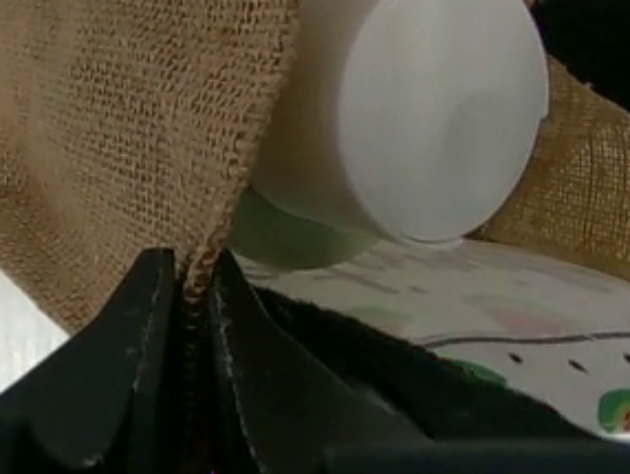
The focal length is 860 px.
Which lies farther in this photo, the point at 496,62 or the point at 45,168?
the point at 45,168

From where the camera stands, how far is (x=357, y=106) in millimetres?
127

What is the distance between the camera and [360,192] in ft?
0.426

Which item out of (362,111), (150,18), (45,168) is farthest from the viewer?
(45,168)

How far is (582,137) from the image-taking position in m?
0.305

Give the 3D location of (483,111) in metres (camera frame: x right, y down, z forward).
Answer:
(0.026, -0.020, 0.141)

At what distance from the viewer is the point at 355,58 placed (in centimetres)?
12.5

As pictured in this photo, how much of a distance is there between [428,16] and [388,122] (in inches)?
0.68

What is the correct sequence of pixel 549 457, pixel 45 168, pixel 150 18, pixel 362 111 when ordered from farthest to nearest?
pixel 45 168, pixel 150 18, pixel 362 111, pixel 549 457

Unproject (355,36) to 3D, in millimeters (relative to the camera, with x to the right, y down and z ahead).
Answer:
(6, -29, 125)

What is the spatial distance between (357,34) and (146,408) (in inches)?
2.60

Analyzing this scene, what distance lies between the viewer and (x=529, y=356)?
19.8 cm

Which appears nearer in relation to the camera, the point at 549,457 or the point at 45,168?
the point at 549,457

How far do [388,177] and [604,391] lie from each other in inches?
3.75

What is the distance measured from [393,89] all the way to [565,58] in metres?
0.073

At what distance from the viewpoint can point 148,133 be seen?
0.478 feet

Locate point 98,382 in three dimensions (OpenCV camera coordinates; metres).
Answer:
(-0.022, 0.015, 0.087)

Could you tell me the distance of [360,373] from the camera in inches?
4.16

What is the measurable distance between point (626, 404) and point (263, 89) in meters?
0.124

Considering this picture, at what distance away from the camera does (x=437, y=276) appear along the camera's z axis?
21.8 cm

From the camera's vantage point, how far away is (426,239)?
0.139 metres

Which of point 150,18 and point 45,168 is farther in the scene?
point 45,168
